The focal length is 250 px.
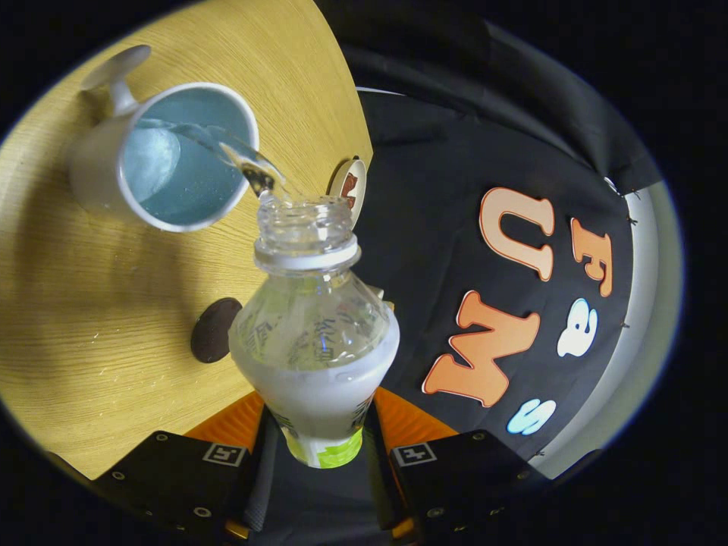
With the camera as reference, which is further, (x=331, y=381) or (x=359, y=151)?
(x=359, y=151)

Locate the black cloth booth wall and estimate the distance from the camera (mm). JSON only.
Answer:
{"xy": [437, 251], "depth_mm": 693}

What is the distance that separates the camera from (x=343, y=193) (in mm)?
495

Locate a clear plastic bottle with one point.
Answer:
(318, 334)

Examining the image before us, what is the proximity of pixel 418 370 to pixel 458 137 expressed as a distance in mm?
904

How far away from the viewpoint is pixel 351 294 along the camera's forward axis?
81mm

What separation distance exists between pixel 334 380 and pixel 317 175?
39.9cm

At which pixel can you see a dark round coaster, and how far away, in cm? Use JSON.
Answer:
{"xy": [214, 330], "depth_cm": 26.1}

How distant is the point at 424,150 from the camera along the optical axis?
746 mm

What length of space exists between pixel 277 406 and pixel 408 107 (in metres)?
1.08

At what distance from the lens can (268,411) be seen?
98 millimetres

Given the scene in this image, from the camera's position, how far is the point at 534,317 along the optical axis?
625mm

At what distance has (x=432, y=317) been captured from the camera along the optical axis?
664 mm

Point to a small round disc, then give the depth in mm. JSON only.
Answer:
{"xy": [351, 186], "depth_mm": 518}

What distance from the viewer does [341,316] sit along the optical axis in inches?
2.99

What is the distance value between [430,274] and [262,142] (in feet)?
1.88

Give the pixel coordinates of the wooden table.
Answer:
(81,318)

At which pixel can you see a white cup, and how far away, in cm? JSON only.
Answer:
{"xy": [164, 155], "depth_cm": 11.5}

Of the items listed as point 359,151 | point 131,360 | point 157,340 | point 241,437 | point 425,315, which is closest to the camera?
point 241,437

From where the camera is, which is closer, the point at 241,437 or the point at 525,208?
the point at 241,437

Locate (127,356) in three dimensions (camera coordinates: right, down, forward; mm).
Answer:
(-213, 88, 136)

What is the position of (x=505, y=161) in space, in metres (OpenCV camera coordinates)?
(0.533, -0.461, 0.706)

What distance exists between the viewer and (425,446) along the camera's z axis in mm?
66
